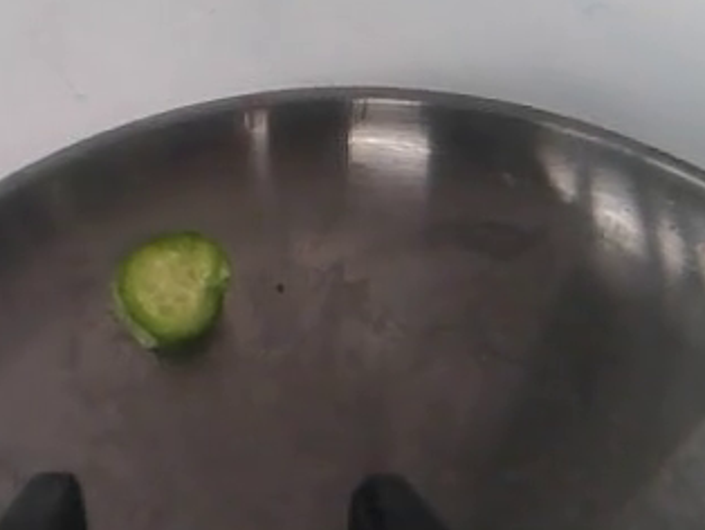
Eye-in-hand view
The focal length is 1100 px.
The distance from the camera to the point at (573, 218) comes out to 0.235 meters.
The point at (573, 218) and the point at (400, 281) sit about 0.038 meters from each other.
Between the point at (108, 445) and the point at (7, 526), the one closer to the camera is the point at (7, 526).
From where the picture was taken, the point at (416, 380) is about 0.221 meters away.
Relative to the camera, the point at (400, 281) sits at a depth of 0.229 meters.
The point at (7, 526) lies at a distance from the point at (661, 468) of about 0.150 meters.
Between the point at (416, 380) and the point at (275, 138), the distance is 0.057 meters.
